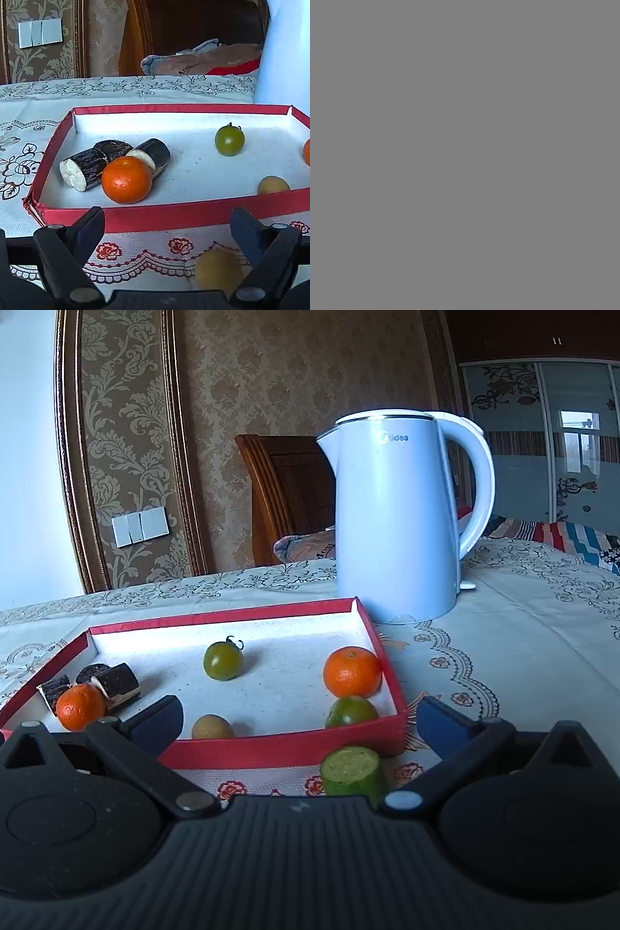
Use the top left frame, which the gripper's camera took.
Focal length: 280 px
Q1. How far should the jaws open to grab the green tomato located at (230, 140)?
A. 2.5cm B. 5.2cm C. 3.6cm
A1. C. 3.6cm

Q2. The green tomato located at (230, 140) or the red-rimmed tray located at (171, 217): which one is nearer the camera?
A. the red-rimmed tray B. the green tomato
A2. A. the red-rimmed tray

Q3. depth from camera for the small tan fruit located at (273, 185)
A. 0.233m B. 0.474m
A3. A. 0.233m

